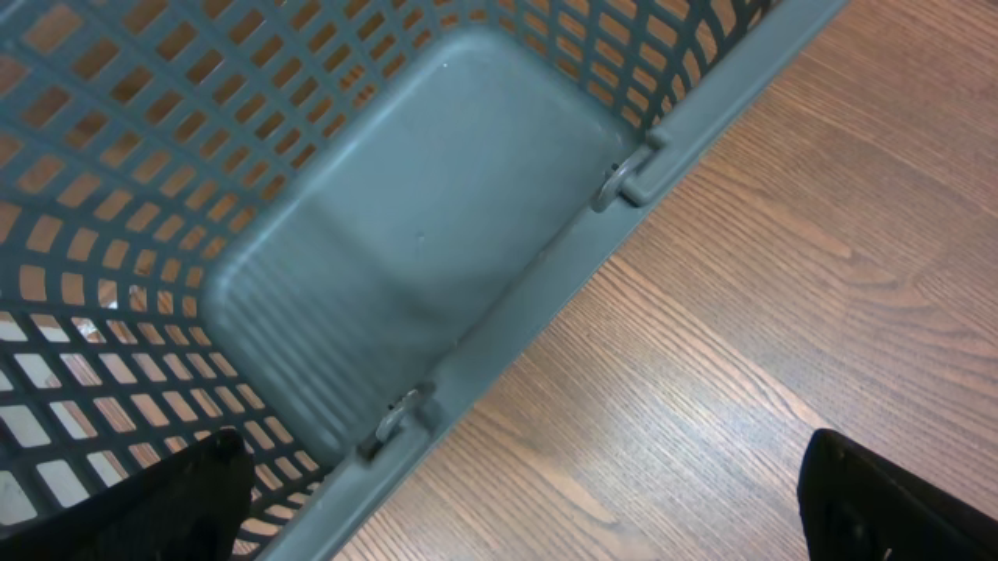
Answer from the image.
<question>How far left or right should I steer the arm to line up with the grey basket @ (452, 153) in mm? Digits only. Count left as positive.</question>
<answer>44</answer>
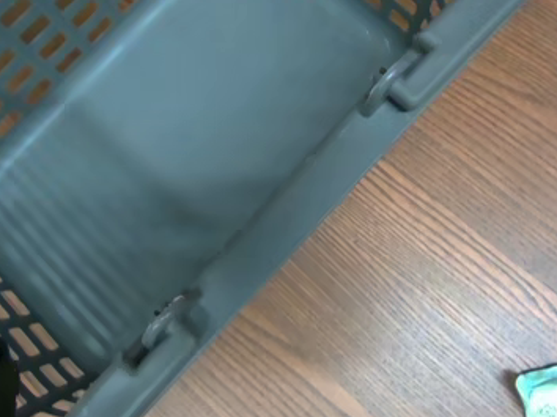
<question>How far left or right should I steer the arm to line up with the grey basket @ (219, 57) in mm? Digits only. Use signs: + is left.</question>
<answer>44</answer>
